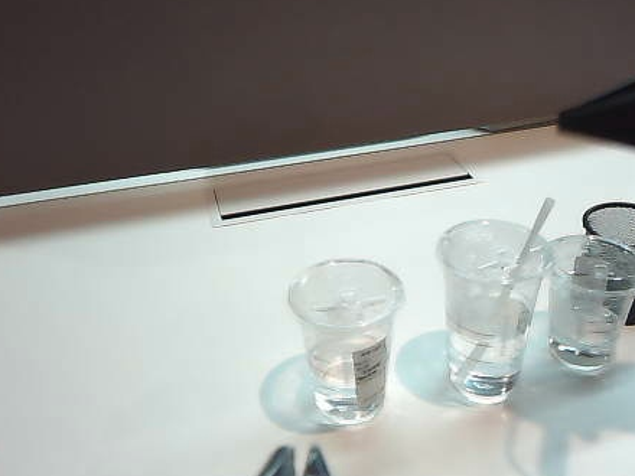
Query: Tell me the distance from the viewpoint to the point at (513, 235).
Result: 55.6 cm
Query: From where this photo was taken, how far away is the point at (51, 332)?
Result: 72.1 cm
Query: Compute the depth of the point at (261, 362) in camera coordinates.
Result: 65.7 cm
Query: Please determine whether the point at (527, 442) is closer to the camera than the point at (220, 162). Answer yes or no.
Result: yes
Query: I want to know how far the point at (422, 65) is from the camera.
Result: 99.0 cm
Query: Estimate the distance between the camera and the point at (494, 129).
Result: 111.4 cm
